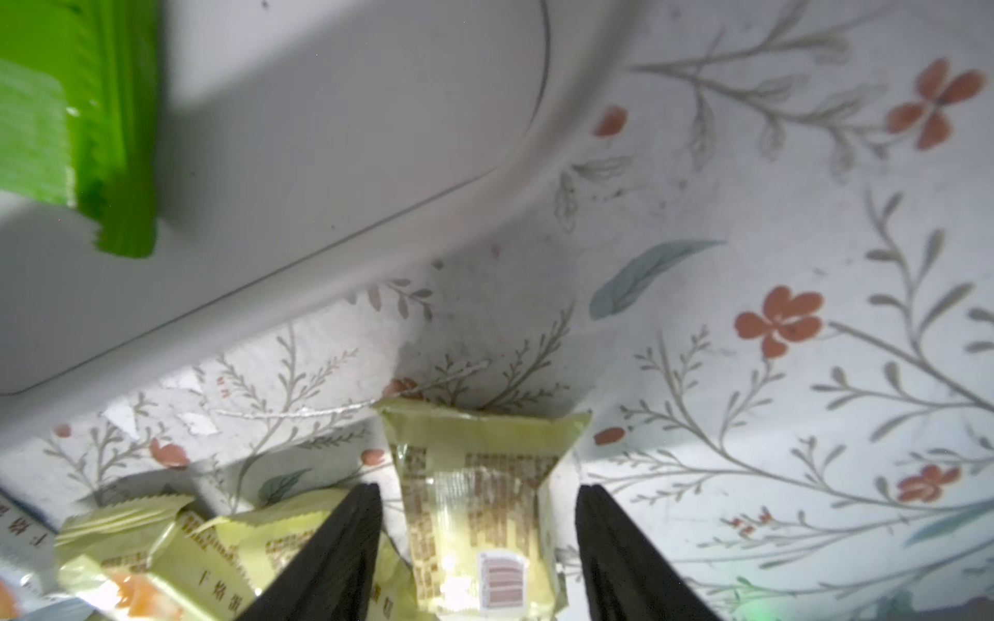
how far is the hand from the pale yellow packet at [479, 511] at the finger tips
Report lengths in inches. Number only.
0.1
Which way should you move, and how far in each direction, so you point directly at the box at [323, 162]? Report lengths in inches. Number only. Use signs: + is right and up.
-1.3, 3.1
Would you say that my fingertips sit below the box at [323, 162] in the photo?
yes
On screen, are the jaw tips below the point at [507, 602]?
no
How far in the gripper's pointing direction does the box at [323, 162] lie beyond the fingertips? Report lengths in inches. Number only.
0.6
